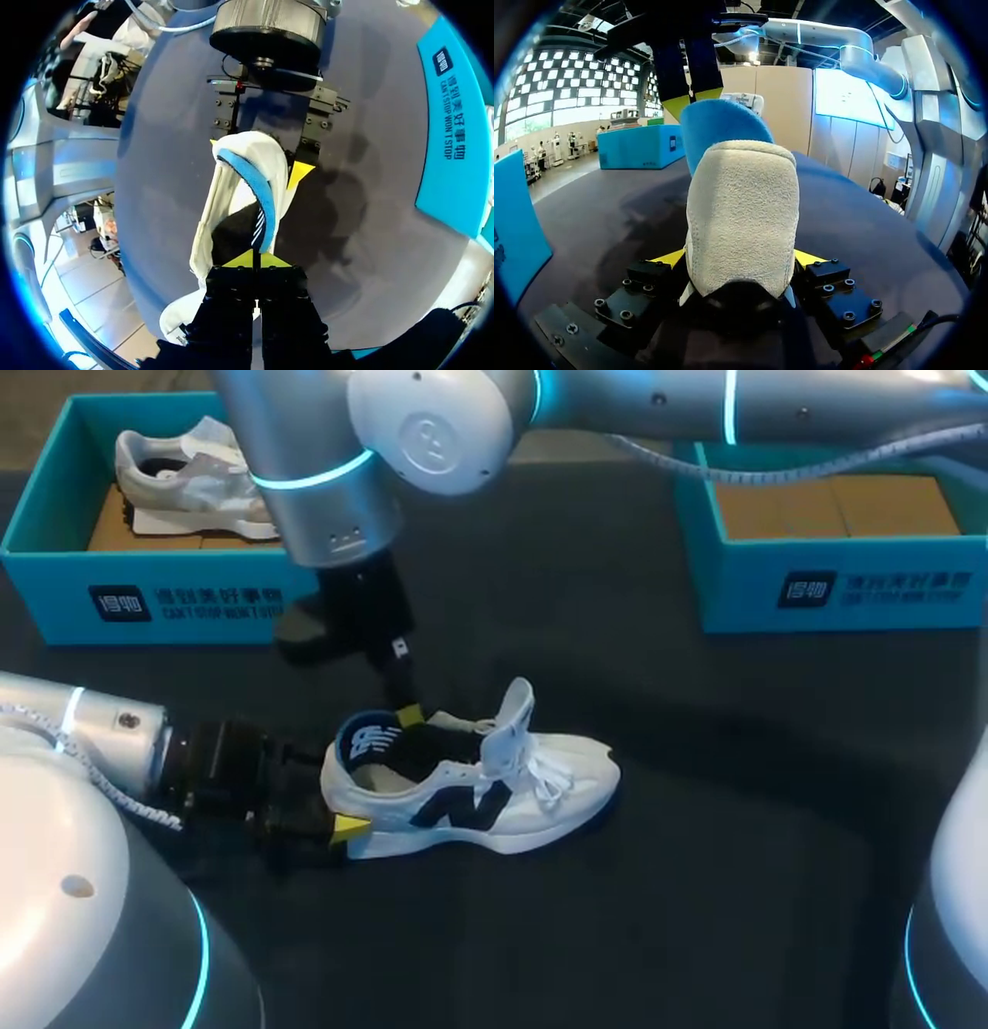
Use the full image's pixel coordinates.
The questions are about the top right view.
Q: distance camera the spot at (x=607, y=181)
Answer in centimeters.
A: About 35.8 cm
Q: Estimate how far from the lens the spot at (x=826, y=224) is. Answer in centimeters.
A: About 22.7 cm
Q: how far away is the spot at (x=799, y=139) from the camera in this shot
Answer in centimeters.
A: About 209.2 cm
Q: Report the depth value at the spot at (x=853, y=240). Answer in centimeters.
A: About 18.3 cm
